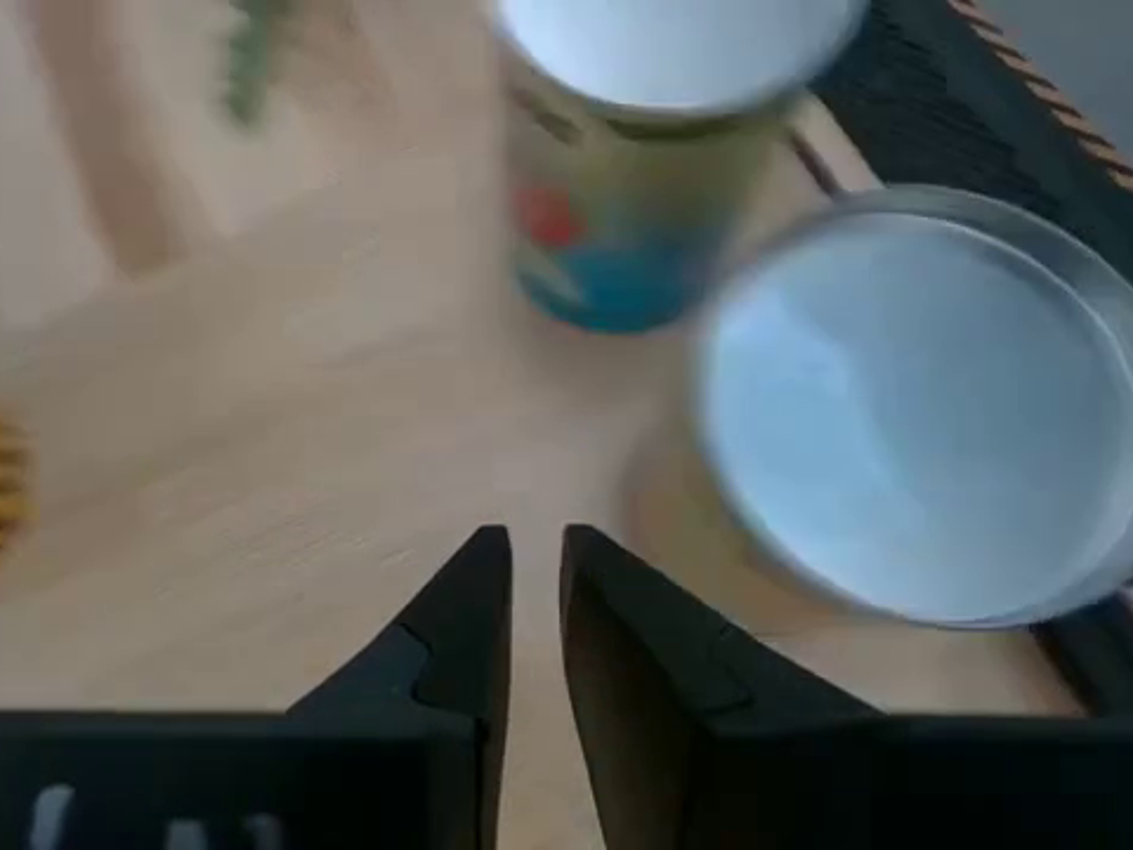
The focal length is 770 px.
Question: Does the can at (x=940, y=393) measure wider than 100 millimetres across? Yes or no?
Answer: no

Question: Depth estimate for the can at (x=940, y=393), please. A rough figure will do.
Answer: ~112 millimetres

